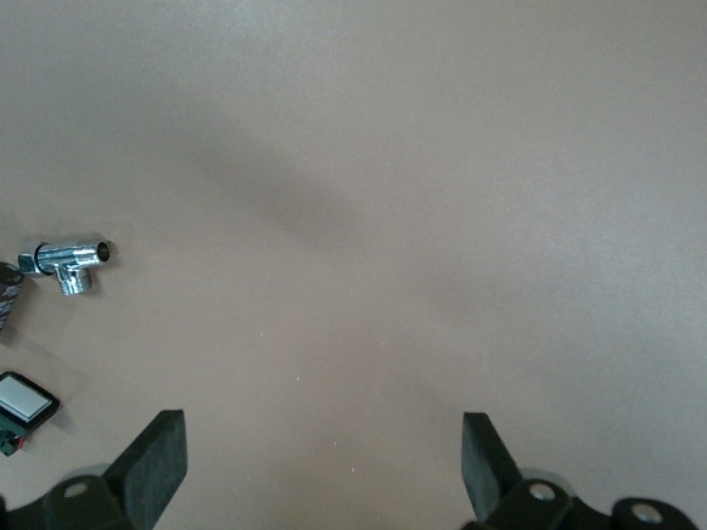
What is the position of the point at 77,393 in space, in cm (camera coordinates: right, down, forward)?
(-22.0, 10.2, 37.4)

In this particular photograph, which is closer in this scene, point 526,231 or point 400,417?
point 526,231

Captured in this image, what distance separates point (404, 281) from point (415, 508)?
0.600ft

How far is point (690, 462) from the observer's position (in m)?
0.33

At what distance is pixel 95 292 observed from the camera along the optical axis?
0.35 m

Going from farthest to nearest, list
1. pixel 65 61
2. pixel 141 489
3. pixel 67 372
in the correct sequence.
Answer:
pixel 67 372, pixel 65 61, pixel 141 489

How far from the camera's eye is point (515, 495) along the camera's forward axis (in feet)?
0.34

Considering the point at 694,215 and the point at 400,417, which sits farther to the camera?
the point at 400,417

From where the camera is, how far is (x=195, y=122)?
0.31 meters

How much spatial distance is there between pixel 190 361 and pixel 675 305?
1.122ft

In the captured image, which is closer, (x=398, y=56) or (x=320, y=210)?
(x=398, y=56)

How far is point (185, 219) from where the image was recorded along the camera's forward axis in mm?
330

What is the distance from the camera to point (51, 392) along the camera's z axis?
376 mm

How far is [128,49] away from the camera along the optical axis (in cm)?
30.8

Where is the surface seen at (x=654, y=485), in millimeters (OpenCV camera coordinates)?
(217, 159, 339)

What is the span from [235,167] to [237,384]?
162 mm

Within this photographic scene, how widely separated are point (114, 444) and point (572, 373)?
35.7cm

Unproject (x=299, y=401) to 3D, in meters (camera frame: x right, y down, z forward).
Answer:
(-0.040, 0.102, 0.354)

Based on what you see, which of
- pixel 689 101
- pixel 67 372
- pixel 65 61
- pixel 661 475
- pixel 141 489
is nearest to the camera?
pixel 141 489

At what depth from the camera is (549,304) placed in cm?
31.7

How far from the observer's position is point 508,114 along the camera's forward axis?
0.29 meters

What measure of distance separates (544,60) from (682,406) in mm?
251

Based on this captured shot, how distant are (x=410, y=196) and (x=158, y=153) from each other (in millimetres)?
174
